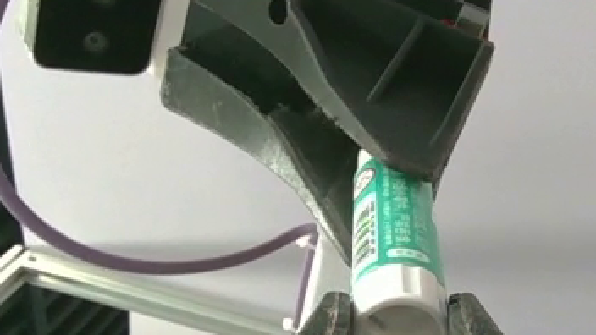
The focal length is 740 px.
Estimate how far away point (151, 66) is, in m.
0.28
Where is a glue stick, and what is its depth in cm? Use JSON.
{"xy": [398, 281], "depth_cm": 13.9}
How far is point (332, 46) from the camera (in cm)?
21.9
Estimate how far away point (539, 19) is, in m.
0.67
